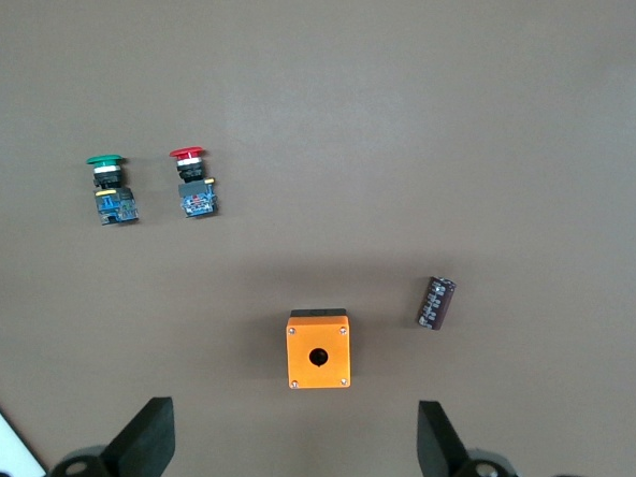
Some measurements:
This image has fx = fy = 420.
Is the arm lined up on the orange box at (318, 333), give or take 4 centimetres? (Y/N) N
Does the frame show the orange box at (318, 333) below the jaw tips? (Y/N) N
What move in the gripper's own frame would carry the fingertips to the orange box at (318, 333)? right 0.4 centimetres, down 6.2 centimetres, forward 31.2 centimetres
